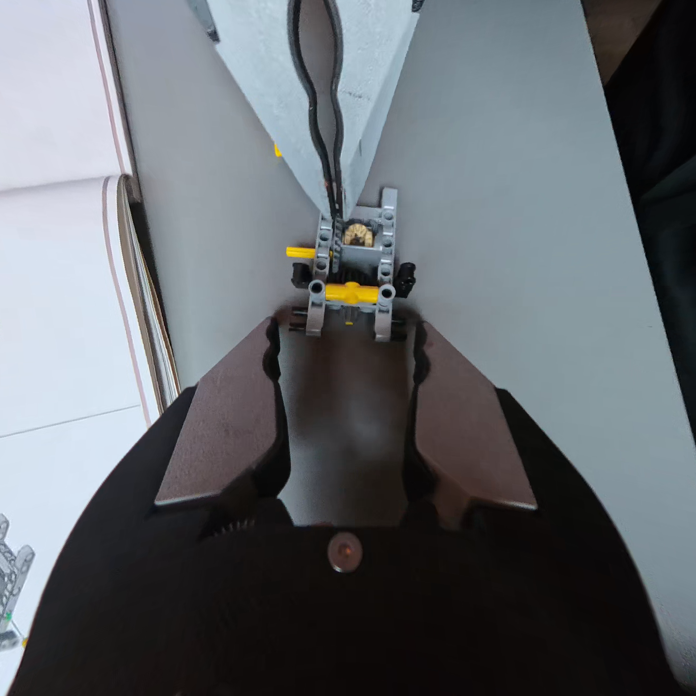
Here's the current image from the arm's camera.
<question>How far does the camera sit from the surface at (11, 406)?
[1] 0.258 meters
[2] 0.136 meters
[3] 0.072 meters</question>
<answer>[2]</answer>
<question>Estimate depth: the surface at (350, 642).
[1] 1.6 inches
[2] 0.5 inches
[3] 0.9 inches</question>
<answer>[1]</answer>
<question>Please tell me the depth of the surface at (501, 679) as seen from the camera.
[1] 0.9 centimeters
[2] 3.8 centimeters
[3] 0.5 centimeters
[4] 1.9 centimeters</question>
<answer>[2]</answer>
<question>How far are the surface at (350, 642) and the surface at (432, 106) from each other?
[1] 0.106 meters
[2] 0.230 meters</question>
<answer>[2]</answer>
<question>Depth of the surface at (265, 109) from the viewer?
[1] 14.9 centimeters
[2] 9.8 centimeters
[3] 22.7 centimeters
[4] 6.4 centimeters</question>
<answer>[2]</answer>
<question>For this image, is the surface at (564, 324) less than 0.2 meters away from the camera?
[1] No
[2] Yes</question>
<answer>[2]</answer>
